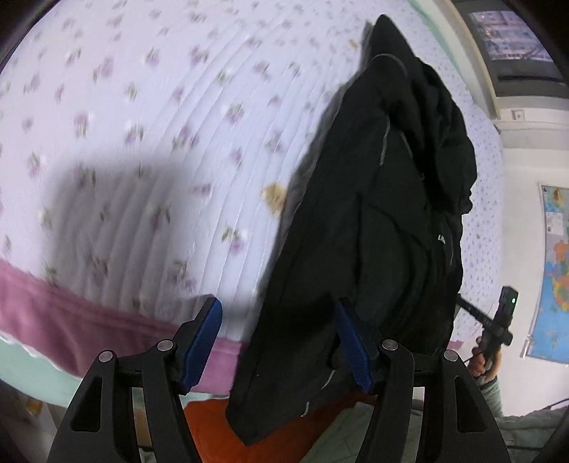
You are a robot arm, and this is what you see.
Between the point at (206, 101) and the point at (464, 220), how far is it, in cm?
78.9 centimetres

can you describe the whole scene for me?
the view is tilted and shows a pale sheet with small purple and yellow flowers and a pink band along one edge. a dark garment is laid out across it, with black gripper fingers close to the camera at the bottom. on the right there's a black and white claw-like thing, and a colourful poster on the wall.

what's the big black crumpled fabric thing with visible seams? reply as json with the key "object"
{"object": "piece of clothing"}

How far is it from the bed at (150, 141) over to the point at (119, 111), in cm?
3.3 centimetres

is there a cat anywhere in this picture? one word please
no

